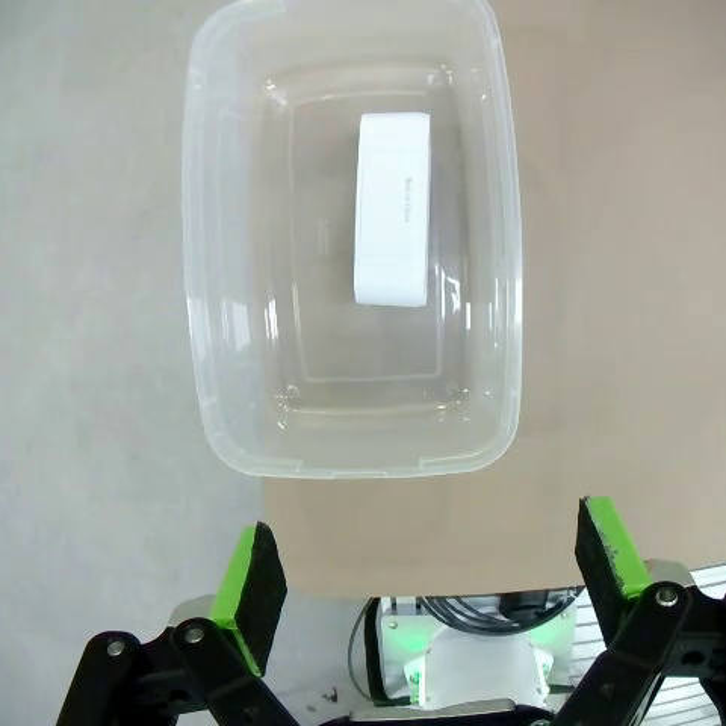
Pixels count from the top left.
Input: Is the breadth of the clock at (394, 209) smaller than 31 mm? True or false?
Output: False
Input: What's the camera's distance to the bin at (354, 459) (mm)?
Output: Maybe 365 mm.
